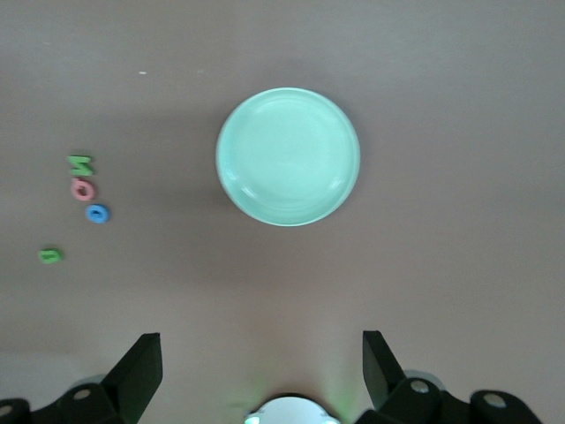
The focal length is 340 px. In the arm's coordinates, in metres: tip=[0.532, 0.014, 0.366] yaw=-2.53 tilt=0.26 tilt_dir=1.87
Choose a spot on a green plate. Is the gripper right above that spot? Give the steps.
Green plate: at (288, 156)
Where the gripper would land: (294, 166)
Error right in the image ≈ -0.008 m
Error up in the image ≈ 0.014 m
Image right, in the arm's axes = (cos(yaw), sin(yaw)) = (cos(-2.53), sin(-2.53)) = (-0.819, -0.574)
Image up, in the arm's axes = (-sin(yaw), cos(yaw)) = (0.574, -0.819)
Move = error right × image right + error up × image up = -0.008 × (-0.819, -0.574) + 0.014 × (0.574, -0.819) = (0.015, -0.007) m
New position = tip + move = (0.532, 0.014) + (0.015, -0.007) = (0.547, 0.007) m
Distance to move = √(0.015² + (-0.007)²) = 0.017 m
Lined up (within 0.02 m)? 0.017 < 0.02, so yes
